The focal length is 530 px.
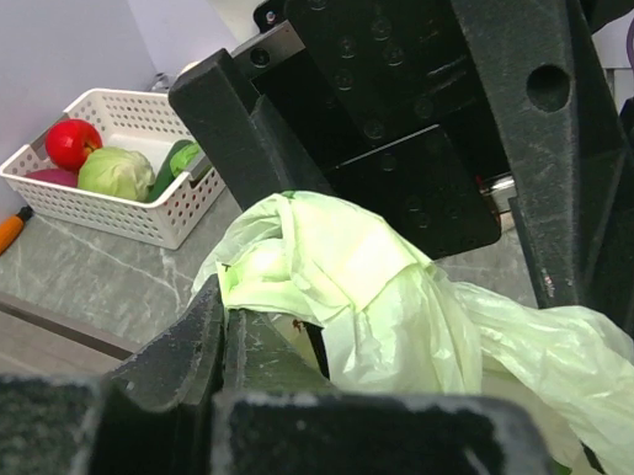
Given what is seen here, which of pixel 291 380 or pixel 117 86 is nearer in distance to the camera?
pixel 291 380

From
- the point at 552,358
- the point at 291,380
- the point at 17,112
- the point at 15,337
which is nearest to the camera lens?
the point at 291,380

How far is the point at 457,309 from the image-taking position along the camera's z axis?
113mm

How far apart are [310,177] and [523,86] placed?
0.061m

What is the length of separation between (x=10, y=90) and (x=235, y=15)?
0.685m

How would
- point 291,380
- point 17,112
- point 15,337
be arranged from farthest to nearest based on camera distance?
point 17,112 > point 15,337 > point 291,380

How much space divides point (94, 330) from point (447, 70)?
526 mm

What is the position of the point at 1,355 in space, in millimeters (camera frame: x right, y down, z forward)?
(-349, 131, 553)

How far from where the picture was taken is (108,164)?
0.635 m

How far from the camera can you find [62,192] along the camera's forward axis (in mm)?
632

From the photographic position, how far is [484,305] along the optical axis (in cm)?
11.4

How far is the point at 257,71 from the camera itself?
0.151m

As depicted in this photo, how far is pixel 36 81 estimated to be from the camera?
0.727 m

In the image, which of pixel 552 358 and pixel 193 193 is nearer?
pixel 552 358

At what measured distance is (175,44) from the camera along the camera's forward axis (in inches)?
35.98

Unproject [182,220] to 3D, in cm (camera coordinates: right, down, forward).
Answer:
(-16.2, -2.0, 62.5)

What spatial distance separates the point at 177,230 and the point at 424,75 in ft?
1.693

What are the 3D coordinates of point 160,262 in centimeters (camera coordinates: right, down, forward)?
(-18.9, 3.0, 62.4)

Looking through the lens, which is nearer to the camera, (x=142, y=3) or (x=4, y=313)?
(x=4, y=313)

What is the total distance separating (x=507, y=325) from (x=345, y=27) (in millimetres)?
82

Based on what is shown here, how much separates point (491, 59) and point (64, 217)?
2.275 ft

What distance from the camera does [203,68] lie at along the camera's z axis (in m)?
0.140

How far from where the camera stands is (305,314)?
0.372 feet
